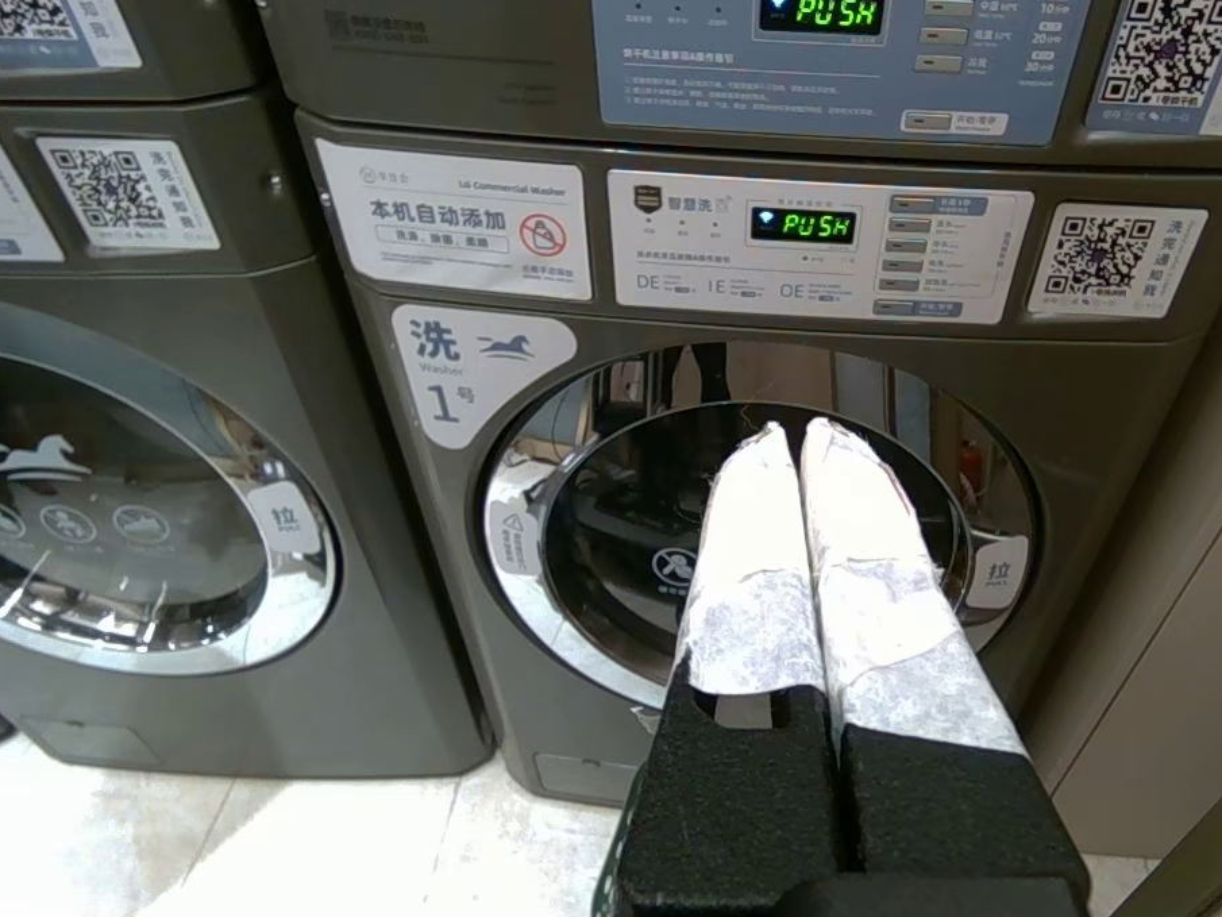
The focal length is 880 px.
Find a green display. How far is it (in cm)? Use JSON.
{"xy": [778, 224], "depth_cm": 59.1}
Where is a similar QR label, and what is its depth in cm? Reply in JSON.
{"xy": [123, 177], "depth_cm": 63.1}
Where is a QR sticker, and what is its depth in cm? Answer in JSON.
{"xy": [1180, 58], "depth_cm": 50.8}
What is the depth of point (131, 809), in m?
1.256
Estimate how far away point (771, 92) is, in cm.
52.8
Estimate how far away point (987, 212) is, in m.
0.578
